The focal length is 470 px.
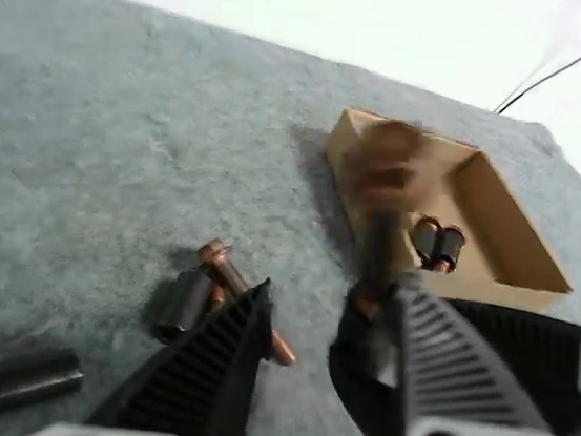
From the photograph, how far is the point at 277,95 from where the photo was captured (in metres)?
0.369

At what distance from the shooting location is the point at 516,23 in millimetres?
628

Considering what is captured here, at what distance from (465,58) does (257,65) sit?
365 mm

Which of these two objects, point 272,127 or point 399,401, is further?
point 272,127

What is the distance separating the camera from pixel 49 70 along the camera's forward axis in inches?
10.77

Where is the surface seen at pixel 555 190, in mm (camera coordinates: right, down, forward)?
(272, -28, 491)

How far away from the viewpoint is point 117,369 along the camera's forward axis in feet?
0.611

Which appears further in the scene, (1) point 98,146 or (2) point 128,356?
(1) point 98,146

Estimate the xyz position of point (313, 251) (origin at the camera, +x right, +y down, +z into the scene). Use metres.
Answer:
(0.014, 0.020, 0.277)

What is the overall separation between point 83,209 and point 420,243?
19.8 cm

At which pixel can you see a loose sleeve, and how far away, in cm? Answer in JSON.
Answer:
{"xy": [184, 305], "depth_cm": 20.5}

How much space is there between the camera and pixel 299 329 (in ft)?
0.781

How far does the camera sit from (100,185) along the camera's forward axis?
9.38 inches

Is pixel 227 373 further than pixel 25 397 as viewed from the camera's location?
No

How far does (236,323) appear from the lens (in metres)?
0.118

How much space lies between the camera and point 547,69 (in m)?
0.715

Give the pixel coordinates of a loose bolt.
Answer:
(240,291)

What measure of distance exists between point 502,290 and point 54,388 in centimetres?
23.4

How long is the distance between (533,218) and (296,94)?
0.788 feet
